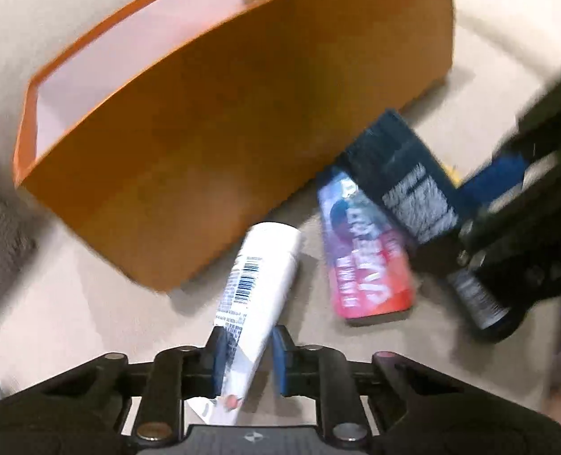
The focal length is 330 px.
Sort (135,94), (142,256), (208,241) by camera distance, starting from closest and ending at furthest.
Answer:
(135,94), (142,256), (208,241)

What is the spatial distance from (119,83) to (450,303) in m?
0.332

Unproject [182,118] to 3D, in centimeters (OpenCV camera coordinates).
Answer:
(-4.0, -4.7, 13.2)

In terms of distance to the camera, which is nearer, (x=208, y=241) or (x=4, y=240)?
(x=208, y=241)

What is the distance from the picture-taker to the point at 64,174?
11.2 cm

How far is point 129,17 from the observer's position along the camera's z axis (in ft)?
0.785

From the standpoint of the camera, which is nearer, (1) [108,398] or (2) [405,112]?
(1) [108,398]

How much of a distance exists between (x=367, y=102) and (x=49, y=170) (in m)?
0.182

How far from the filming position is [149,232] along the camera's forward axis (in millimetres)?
160

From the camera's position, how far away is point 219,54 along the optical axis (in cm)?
12.2

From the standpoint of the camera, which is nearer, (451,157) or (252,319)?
(252,319)

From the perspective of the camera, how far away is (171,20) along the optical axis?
10.49 inches

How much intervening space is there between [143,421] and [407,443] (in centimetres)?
5.5

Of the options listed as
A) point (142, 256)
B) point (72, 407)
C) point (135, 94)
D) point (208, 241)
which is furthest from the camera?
point (208, 241)

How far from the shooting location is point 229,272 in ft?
0.689

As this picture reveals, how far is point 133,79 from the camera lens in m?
0.107

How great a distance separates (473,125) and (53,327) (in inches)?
14.81

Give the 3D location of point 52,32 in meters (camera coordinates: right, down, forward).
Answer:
(-0.210, -0.195, 0.222)

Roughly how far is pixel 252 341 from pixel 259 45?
0.421ft

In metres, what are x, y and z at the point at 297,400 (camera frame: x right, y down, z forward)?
(0.011, 0.094, 0.165)

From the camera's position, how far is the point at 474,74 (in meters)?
0.250

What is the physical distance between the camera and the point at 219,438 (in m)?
0.056

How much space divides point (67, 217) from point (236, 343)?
0.304 ft
